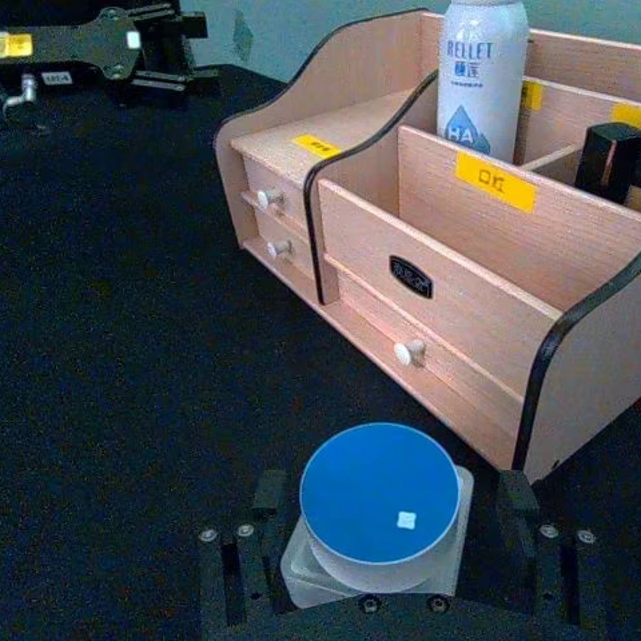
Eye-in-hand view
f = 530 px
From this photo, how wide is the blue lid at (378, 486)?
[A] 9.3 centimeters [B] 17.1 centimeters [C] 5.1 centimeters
C
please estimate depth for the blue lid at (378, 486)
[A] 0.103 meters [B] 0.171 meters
B
